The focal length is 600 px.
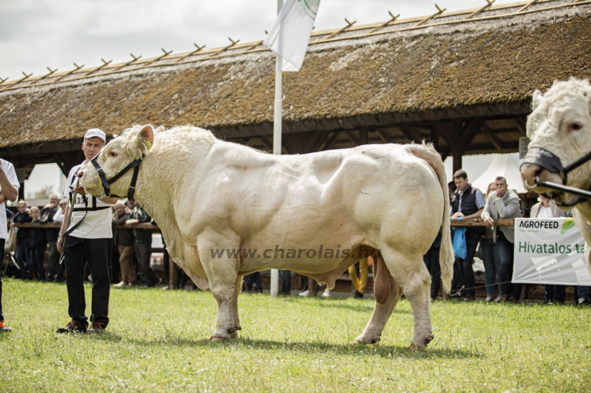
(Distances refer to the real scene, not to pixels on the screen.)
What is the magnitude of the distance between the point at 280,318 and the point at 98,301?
2.58 metres

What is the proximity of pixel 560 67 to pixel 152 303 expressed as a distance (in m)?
9.47

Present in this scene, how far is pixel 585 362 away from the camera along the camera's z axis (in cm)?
484

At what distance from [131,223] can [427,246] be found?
1025 cm

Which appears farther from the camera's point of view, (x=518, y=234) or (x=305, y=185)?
(x=518, y=234)

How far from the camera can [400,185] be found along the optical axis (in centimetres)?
541

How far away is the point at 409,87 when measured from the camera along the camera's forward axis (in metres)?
14.0

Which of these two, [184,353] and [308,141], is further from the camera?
[308,141]

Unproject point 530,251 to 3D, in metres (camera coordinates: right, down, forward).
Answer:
(4.05, 0.95, 10.41)

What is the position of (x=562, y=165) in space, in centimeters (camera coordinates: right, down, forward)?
(171, -20, 387)

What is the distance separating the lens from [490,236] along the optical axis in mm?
11109

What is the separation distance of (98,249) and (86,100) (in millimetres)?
15204

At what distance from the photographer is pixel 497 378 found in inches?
165

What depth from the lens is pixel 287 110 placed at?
15094 millimetres

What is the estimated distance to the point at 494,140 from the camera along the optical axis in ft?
56.8

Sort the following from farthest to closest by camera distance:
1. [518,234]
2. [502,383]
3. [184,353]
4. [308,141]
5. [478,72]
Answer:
[308,141] > [478,72] > [518,234] > [184,353] > [502,383]

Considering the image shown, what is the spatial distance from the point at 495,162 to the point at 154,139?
17.4 m

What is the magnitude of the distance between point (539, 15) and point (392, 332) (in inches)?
440

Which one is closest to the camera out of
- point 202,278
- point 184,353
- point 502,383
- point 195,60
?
point 502,383

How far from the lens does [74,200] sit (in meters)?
6.90

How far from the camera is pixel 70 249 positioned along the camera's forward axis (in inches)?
267

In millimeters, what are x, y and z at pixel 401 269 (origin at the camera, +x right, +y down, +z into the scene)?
(940, 648, 5371)

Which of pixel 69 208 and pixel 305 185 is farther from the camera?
pixel 69 208
